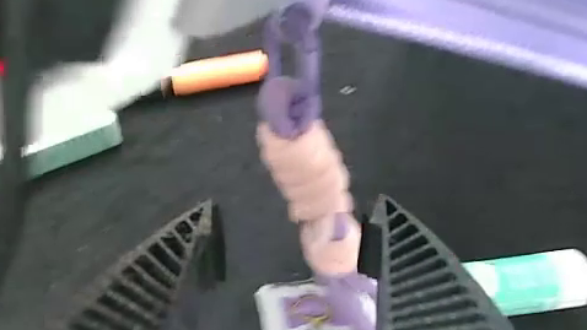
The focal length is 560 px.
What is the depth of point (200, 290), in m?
0.114
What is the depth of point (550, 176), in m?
0.238
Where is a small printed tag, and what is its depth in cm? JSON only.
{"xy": [296, 317], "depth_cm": 19.6}
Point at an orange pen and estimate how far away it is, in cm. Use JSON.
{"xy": [213, 72], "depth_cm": 24.8}
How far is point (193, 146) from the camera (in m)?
0.235
